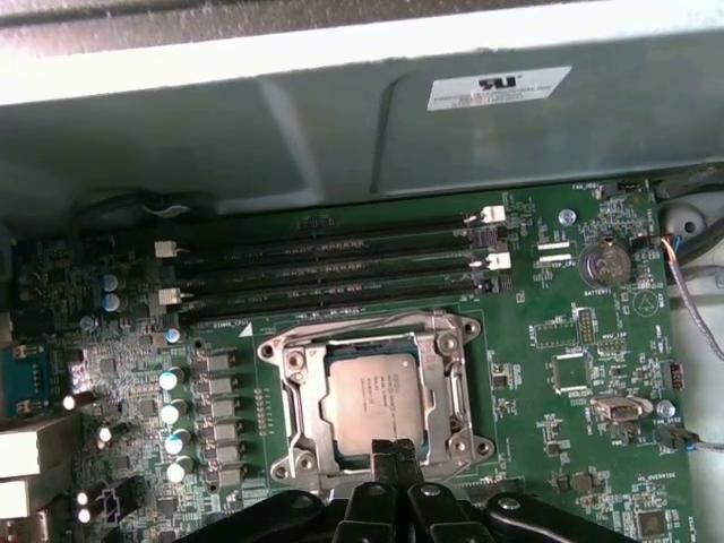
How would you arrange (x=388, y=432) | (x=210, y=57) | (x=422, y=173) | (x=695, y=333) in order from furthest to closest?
(x=695, y=333), (x=388, y=432), (x=422, y=173), (x=210, y=57)

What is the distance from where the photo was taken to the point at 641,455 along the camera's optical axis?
0.681 ft

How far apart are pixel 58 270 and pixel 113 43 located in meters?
0.186

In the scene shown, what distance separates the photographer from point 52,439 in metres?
0.186

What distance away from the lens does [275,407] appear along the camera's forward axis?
0.676 ft

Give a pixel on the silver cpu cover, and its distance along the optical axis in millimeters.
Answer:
(457,384), 200 millimeters

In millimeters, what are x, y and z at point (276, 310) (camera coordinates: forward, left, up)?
(203, 39, -15)

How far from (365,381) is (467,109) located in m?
0.126

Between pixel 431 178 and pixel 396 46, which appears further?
pixel 431 178

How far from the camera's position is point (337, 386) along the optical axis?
0.199m

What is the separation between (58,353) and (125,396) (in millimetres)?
37

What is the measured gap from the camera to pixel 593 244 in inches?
8.10

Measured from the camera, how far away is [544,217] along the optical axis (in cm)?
21.1

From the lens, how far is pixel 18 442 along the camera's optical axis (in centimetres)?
17.6

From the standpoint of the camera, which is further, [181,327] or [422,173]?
[181,327]

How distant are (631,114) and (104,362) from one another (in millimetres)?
230

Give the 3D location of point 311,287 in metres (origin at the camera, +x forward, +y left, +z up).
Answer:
(0.207, 0.023, -0.005)

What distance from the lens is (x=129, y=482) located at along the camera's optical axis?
0.666ft
